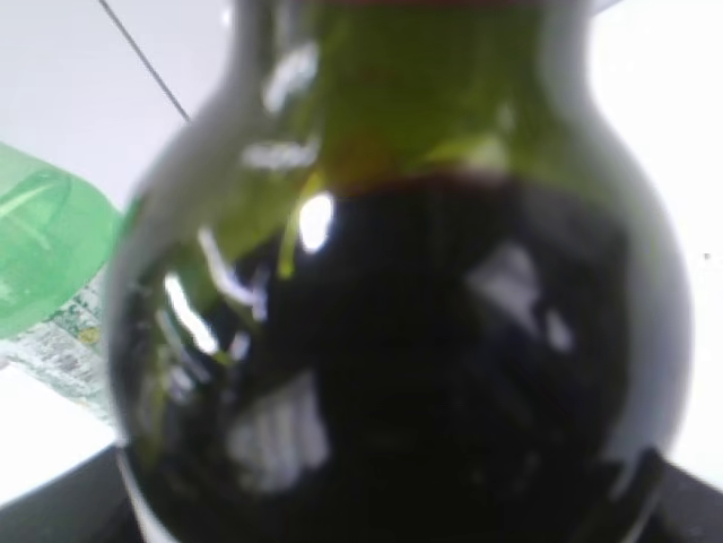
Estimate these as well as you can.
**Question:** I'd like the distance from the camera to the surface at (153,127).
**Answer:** around 41.6 centimeters

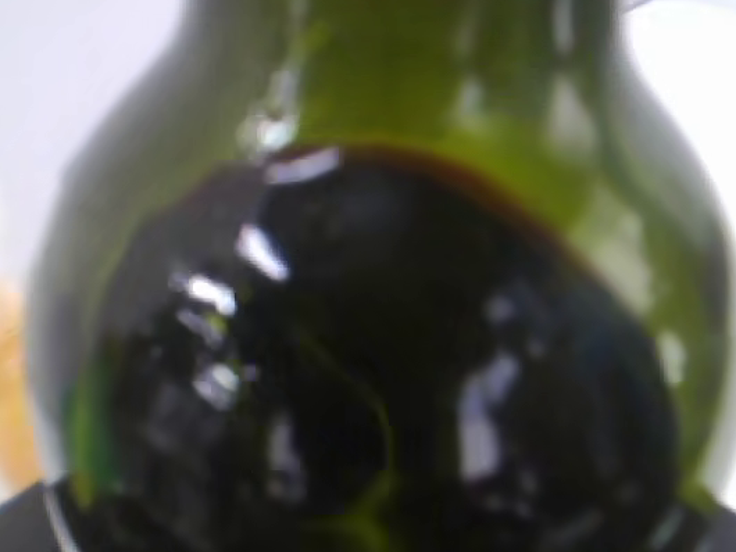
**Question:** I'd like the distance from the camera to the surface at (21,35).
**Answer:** around 34.5 centimeters

